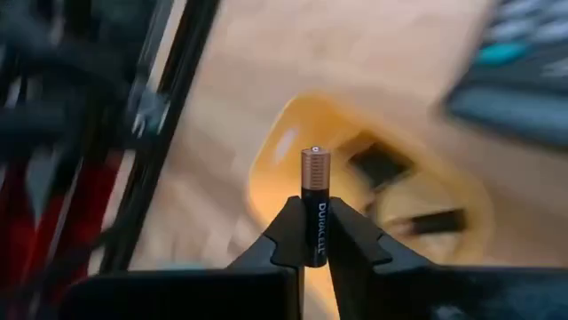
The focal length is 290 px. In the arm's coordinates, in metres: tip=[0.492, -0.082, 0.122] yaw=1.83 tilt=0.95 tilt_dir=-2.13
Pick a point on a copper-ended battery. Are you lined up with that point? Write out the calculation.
Copper-ended battery: at (316, 156)
Where the gripper would land if lowered straight down: (427, 223)
Gap right in the image ≈ 0.012 m (as if seen from straight overhead; perspective puts the point's pixel left of the landing spot)
Gap up in the image ≈ 0.015 m
Image right, in the arm's axes = (cos(yaw), sin(yaw)) = (cos(1.83), sin(1.83)) = (-0.256, 0.967)
Image up, in the arm's axes = (-sin(yaw), cos(yaw)) = (-0.967, -0.256)
Move = gap right × image right + gap up × image up = 0.012 × (-0.256, 0.967) + 0.015 × (-0.967, -0.256) = (-0.018, 0.008) m
New position = tip + move = (0.492, -0.082) + (-0.018, 0.008) = (0.474, -0.074) m
Length of the move = √((-0.018)² + 0.008²) = 0.01970 m
Lined up (within 0.02 m)? 0.01970 < 0.02, so yes
